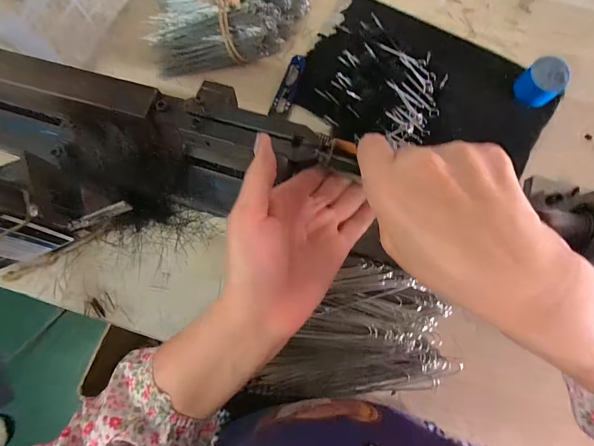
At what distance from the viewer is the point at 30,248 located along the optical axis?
0.32 m

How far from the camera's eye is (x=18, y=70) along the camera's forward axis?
0.29 meters

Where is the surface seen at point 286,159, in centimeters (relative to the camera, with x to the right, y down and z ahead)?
(-0.8, -4.9, 26.2)

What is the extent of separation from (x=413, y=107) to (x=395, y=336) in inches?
10.86

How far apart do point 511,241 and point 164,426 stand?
0.24 metres

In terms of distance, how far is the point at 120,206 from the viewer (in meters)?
0.34

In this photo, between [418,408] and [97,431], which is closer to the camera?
[97,431]

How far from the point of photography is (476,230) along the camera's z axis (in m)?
0.16

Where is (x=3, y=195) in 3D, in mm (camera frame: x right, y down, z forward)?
(-235, -22, 267)

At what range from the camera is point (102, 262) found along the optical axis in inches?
15.92

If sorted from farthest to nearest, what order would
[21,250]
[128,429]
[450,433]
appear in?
1. [450,433]
2. [21,250]
3. [128,429]

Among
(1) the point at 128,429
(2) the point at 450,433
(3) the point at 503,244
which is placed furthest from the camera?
(2) the point at 450,433

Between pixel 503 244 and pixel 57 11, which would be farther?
pixel 57 11

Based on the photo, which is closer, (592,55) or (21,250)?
(21,250)

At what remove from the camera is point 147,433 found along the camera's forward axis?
0.742 ft

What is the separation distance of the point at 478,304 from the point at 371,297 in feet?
0.61

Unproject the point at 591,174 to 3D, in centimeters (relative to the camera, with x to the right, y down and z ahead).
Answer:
(37.0, -6.0, 41.9)

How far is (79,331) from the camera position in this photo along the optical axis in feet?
3.87

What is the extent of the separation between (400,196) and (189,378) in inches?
7.20

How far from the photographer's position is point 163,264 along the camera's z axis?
40.7 cm

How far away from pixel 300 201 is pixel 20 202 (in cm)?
23.7

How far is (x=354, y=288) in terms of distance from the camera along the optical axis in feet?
1.15

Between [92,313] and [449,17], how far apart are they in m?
0.61
